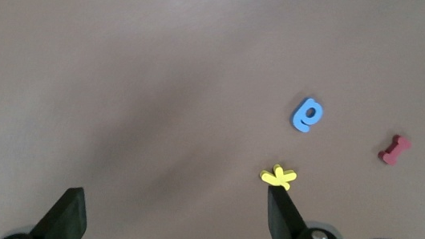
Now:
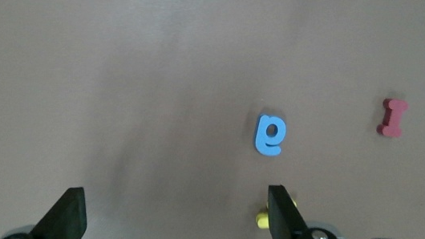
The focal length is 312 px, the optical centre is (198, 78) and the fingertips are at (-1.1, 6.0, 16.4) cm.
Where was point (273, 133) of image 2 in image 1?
[310, 115]
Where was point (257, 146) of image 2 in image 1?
[293, 119]
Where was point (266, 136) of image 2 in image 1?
[304, 115]
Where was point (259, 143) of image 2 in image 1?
[296, 118]
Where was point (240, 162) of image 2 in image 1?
[273, 127]
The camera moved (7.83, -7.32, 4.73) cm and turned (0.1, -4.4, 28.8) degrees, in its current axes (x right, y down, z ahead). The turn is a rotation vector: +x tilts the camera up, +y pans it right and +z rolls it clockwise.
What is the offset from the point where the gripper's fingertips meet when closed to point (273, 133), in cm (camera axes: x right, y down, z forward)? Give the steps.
Match in image 1: (310, 115)
Lens distortion: small
With the camera's turn undone = (310, 115) rotated by (-0.1, 4.4, -28.8) degrees = (341, 50)
Disparity in y = 50 - 133 = -83 px
Pixels from centre = 50 - 78 = -28 px
Depth = (focal length × move down - pixels from centre × move ahead) / disparity = (312 × (-7.32) - (-28) × 4.73) / (-83) = (-2283.84 - (-132.44)) / (-83) = -2151.4 / (-83) = 25.9 cm
Right of the camera = (x - centre x) × depth / focal length = (273 - 198) × 25.9 / 312 = 6.2 cm
Down from the camera = (y - centre y) × depth / focal length = (133 - 78) × 25.9 / 312 = 4.6 cm
Offset = (right, down, depth) - fingertips = (6.2, 4.6, 25.9) - (-1.1, 6.0, 16.4) = (7.3, -1.4, 9.5) cm
Would closing now pinch that exact spot? no
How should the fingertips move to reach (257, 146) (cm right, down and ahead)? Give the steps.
Match in image 1: (293, 119)
Lens distortion: small
With the camera's turn undone = (293, 119) rotated by (-0.1, 4.4, -28.8) degrees = (327, 62)
Disparity in y = 62 - 146 = -84 px
Pixels from centre = 62 - 78 = -16 px
Depth = (focal length × move down - pixels from centre × move ahead) / disparity = (312 × (-7.32) - (-16) × 4.73) / (-84) = (-2283.84 - (-75.68)) / (-84) = -2208.16 / (-84) = 26.3 cm
Right of the camera = (x - centre x) × depth / focal length = (257 - 198) × 26.3 / 312 = 5.0 cm
Down from the camera = (y - centre y) × depth / focal length = (146 - 78) × 26.3 / 312 = 5.7 cm
Offset = (right, down, depth) - fingertips = (5.0, 5.7, 26.3) - (-1.1, 6.0, 16.4) = (6.1, -0.3, 9.9) cm
Would closing now pinch that exact spot? no
